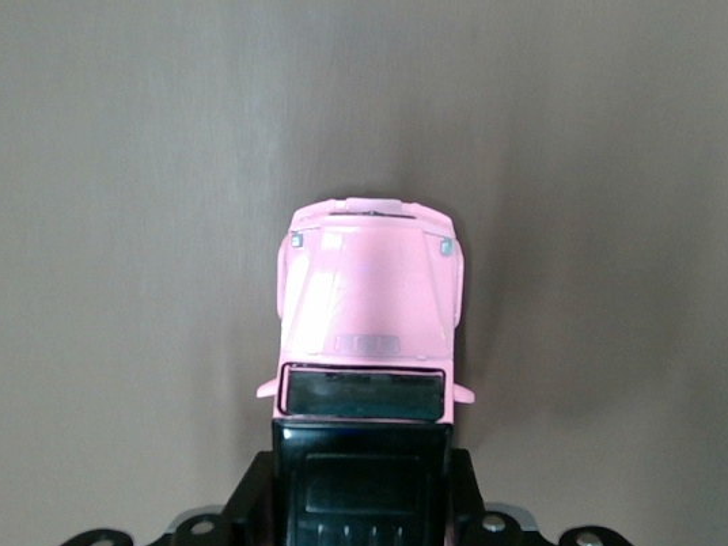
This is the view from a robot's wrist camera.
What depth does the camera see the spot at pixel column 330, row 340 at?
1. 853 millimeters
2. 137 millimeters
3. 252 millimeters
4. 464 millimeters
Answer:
2
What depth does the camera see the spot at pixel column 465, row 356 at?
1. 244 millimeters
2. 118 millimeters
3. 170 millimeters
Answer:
3
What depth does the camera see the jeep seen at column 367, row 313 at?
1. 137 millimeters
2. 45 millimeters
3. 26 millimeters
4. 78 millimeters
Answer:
1
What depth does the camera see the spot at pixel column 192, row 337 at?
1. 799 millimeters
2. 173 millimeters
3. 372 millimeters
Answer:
2
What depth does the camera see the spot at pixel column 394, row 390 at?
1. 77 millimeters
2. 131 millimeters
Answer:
2
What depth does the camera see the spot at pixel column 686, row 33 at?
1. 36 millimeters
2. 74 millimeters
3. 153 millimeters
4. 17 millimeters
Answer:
3
